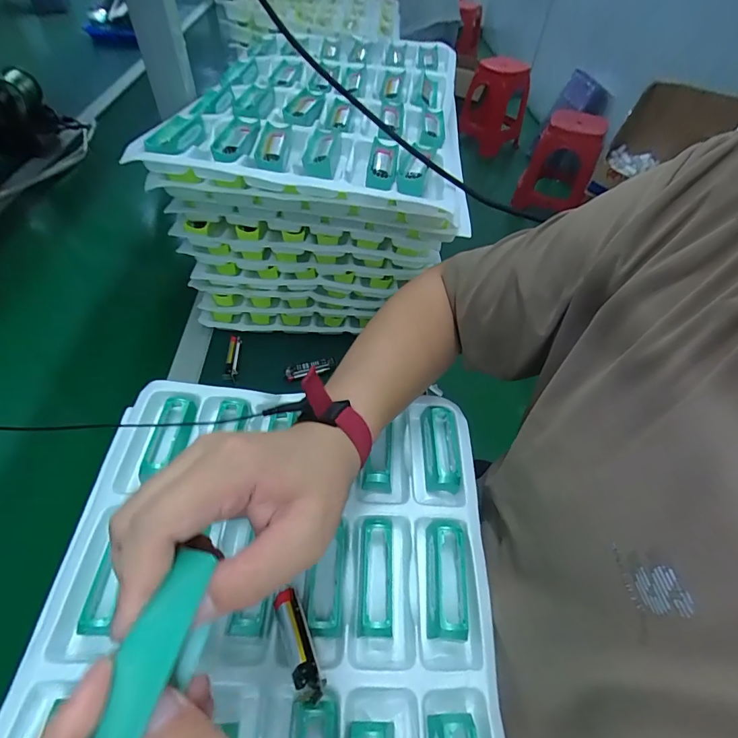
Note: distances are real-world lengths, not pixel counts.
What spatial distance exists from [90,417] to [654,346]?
1.019 meters

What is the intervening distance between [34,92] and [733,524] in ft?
4.319

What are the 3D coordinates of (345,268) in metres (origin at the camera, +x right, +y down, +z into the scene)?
(-0.030, -0.126, 0.515)

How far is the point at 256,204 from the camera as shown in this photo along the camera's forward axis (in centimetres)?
42.6

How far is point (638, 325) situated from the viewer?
0.225 metres

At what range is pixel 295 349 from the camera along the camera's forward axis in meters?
0.580

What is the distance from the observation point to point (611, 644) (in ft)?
0.679

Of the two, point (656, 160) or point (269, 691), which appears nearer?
point (269, 691)

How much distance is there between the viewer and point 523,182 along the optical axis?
8.069ft

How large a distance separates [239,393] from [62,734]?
0.951ft

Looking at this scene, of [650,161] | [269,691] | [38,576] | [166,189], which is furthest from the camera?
[650,161]

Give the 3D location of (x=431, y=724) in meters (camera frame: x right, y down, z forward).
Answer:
(0.040, 0.228, 0.263)

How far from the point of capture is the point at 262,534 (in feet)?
0.628

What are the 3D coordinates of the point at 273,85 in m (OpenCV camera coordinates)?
(-0.123, -0.366, 0.528)

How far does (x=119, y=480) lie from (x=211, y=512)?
0.211m

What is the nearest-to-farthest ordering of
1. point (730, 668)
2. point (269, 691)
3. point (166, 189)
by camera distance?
point (730, 668)
point (269, 691)
point (166, 189)

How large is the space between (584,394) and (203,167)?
1.218 ft

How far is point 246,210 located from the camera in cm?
44.1

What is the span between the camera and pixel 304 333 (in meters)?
0.579

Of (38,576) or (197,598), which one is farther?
(38,576)

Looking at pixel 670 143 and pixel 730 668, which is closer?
pixel 730 668

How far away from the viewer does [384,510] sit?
13.30 inches

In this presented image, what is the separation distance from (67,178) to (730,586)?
1.262 meters
